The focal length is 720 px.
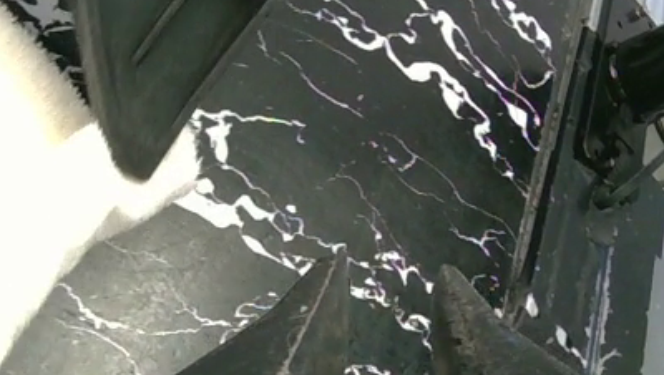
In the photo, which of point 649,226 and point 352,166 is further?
point 649,226

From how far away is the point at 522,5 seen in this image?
498 mm

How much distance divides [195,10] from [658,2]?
1.811 ft

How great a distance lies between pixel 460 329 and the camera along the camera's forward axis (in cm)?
10.3

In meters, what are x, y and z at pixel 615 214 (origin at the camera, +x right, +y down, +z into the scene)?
(0.203, 0.020, 0.499)

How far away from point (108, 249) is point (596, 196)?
34.2cm

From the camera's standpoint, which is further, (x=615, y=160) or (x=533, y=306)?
(x=615, y=160)

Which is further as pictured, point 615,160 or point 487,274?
point 615,160

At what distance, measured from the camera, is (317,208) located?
0.341 metres

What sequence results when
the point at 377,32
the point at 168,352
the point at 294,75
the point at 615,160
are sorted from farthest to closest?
1. the point at 615,160
2. the point at 377,32
3. the point at 294,75
4. the point at 168,352

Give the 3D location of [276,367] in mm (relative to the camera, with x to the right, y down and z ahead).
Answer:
(-7, 23, 91)

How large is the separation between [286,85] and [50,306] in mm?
149

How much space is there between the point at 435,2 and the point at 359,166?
0.137m

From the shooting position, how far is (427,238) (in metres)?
0.379

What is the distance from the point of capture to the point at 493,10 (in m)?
0.476

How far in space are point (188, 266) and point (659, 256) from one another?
0.386 meters

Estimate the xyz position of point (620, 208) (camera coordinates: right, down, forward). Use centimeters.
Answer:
(20.9, 1.5, 50.3)

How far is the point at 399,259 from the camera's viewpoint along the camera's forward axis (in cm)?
36.3

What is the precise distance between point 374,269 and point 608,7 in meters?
0.353

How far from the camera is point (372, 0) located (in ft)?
1.325

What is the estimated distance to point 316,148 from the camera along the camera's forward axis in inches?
13.76

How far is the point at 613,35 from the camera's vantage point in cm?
55.5

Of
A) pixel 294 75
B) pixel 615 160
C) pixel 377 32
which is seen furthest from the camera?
pixel 615 160
